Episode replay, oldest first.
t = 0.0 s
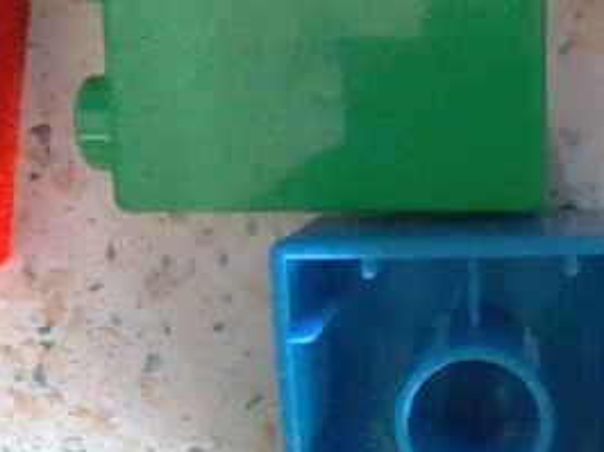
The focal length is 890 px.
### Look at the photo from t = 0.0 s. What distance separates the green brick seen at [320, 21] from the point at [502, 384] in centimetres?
The point at [502, 384] lies at a distance from the green brick seen at [320, 21] of about 3.8 centimetres.

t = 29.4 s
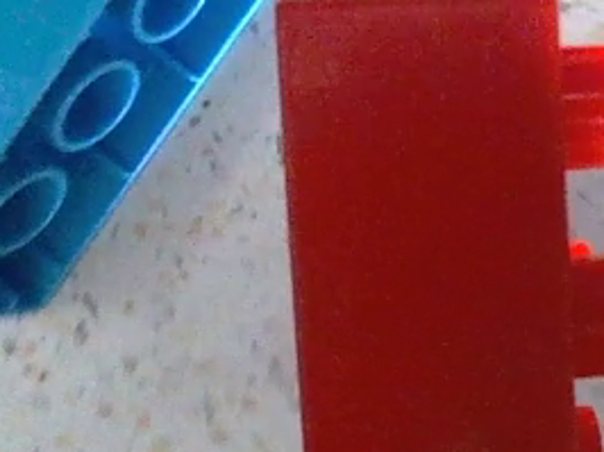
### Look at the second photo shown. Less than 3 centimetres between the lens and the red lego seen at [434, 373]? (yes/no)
no

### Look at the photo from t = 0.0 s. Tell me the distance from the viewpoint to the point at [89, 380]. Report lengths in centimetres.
The point at [89, 380] is at a depth of 10.3 centimetres.

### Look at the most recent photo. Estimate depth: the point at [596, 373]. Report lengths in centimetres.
The depth at the point at [596, 373] is 6.3 centimetres.

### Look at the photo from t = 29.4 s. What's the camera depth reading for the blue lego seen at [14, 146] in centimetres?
The distance between the lens and the blue lego seen at [14, 146] is 10.8 centimetres.

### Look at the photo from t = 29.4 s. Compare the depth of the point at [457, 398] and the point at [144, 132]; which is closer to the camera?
Of the point at [457, 398] and the point at [144, 132], the shallower in depth is the point at [457, 398].

